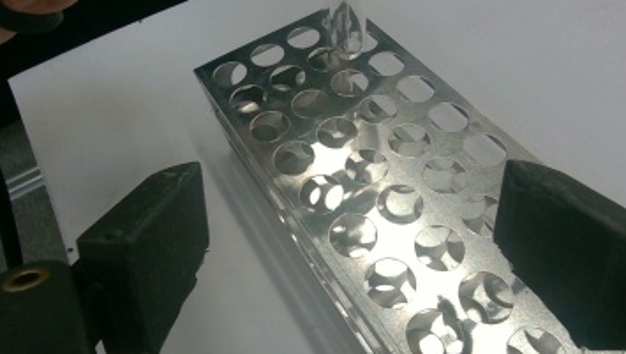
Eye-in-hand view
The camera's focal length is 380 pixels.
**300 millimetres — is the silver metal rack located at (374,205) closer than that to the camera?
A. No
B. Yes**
B. Yes

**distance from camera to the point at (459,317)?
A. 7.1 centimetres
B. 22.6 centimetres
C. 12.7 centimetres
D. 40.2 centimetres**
C. 12.7 centimetres

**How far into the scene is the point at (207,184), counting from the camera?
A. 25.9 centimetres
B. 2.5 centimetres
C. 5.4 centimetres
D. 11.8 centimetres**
A. 25.9 centimetres

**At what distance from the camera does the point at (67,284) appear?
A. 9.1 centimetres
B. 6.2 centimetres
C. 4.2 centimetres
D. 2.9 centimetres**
B. 6.2 centimetres

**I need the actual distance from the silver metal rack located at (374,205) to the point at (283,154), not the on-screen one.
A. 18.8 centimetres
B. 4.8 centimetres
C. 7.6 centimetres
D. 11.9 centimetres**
B. 4.8 centimetres

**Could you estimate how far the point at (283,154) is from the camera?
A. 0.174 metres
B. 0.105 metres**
A. 0.174 metres

